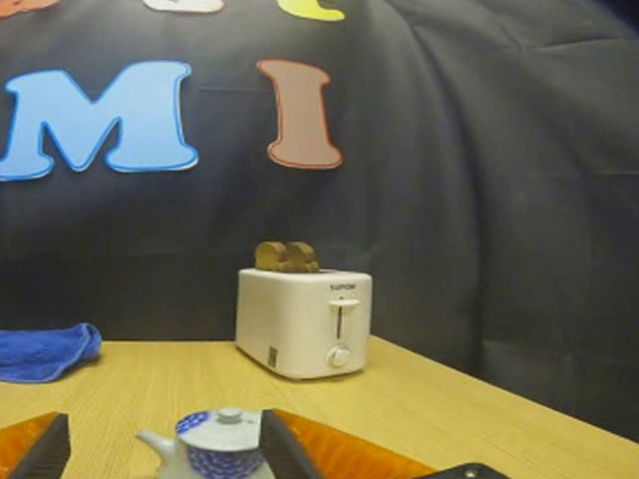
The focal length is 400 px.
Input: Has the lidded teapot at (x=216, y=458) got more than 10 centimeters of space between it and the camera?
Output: Yes.
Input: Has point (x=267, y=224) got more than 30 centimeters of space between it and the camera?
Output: Yes.
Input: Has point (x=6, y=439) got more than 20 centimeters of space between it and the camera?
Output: No.
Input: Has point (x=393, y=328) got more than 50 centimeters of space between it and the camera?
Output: Yes.
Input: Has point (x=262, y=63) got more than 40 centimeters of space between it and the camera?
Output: Yes.
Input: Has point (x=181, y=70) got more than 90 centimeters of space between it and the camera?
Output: No.
